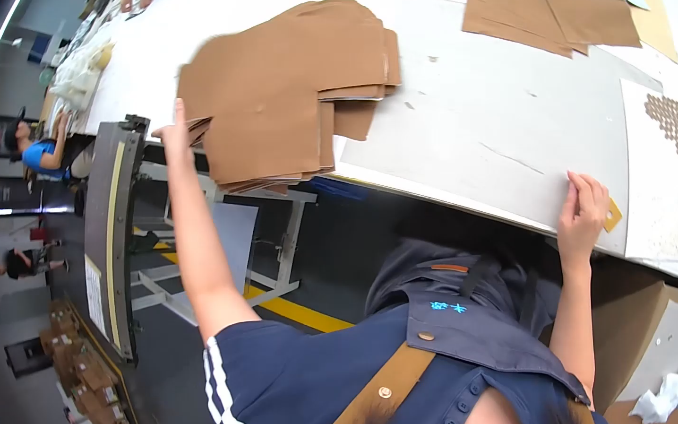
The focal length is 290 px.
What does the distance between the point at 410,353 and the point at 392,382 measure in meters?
0.04

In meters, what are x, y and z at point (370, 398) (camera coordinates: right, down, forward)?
(0.018, 0.140, 0.186)

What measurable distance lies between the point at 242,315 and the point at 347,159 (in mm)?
283

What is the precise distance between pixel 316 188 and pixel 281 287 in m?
0.43

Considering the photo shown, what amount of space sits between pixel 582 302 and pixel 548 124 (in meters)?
0.28

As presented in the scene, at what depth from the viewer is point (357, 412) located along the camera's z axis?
0.17 m

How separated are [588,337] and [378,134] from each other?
1.543 ft

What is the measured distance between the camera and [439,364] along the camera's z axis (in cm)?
22.0

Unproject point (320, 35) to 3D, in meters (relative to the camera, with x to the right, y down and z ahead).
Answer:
(-0.044, -0.304, 0.438)

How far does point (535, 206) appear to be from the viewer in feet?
1.18

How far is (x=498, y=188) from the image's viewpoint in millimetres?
382

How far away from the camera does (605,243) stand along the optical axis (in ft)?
1.01

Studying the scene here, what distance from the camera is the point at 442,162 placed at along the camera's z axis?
41.1 centimetres

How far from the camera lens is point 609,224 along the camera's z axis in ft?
1.00

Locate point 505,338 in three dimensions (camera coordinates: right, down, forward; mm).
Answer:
(169, 133, 245)

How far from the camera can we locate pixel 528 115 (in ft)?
1.19

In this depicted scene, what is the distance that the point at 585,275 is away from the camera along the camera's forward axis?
0.30 metres
